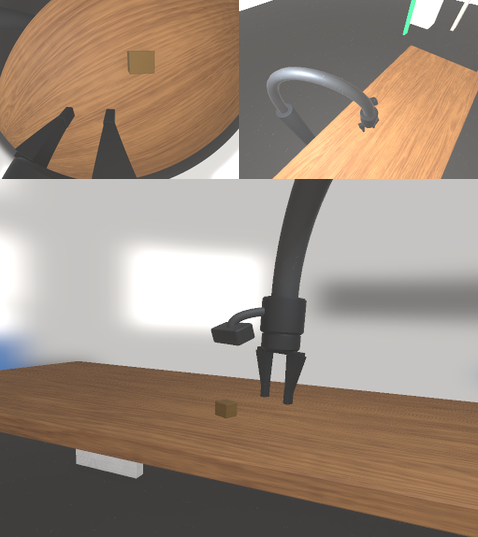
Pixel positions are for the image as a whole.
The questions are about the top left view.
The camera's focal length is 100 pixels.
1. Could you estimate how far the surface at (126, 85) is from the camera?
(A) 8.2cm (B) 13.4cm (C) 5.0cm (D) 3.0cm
B
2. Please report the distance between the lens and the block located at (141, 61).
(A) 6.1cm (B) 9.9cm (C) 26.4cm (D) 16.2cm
B
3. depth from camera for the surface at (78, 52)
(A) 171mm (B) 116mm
B
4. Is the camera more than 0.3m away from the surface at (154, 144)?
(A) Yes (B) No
B
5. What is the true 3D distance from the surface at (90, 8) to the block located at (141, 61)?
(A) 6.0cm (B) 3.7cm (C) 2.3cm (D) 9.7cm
D
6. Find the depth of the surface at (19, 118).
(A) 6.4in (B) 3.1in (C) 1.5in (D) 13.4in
A
